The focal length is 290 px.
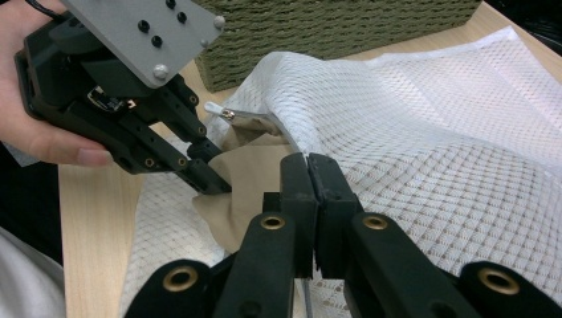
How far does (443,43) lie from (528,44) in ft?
0.409

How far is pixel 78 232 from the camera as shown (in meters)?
0.226

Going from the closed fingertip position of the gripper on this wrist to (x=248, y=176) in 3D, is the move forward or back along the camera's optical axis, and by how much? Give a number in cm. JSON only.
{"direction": "forward", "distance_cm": 7.2}

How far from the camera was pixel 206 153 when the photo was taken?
0.653 ft

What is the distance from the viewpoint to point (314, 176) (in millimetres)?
94

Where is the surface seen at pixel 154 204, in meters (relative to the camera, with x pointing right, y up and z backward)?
(-0.103, -0.037, -0.236)

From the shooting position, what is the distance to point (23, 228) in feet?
0.908

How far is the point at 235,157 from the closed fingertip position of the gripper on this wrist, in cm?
8.6

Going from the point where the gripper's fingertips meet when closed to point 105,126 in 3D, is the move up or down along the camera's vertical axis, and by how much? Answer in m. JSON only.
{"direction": "up", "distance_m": 0.026}

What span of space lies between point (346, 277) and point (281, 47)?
264 mm

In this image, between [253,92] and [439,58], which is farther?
[439,58]

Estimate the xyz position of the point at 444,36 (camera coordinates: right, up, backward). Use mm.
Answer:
(223, 167, -387)

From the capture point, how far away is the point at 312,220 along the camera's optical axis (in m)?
0.081

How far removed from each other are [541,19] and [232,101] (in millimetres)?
1941

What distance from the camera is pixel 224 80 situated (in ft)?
0.984

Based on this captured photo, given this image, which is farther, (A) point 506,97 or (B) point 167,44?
(A) point 506,97

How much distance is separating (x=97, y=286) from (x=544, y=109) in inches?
18.19

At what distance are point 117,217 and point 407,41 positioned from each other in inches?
15.30

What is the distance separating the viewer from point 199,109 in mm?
297

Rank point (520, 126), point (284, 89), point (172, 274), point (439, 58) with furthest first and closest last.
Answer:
point (439, 58)
point (520, 126)
point (284, 89)
point (172, 274)

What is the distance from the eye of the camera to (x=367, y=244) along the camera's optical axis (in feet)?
0.212

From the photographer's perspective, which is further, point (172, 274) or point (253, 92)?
point (253, 92)

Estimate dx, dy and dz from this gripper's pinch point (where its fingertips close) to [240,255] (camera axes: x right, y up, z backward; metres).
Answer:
(-0.017, -0.012, 0.050)

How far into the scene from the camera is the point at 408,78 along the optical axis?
1.094 ft

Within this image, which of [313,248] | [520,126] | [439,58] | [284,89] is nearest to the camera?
[313,248]

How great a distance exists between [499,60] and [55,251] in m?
0.530

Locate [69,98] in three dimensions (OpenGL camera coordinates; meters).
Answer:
(-0.102, 0.030, -0.139)
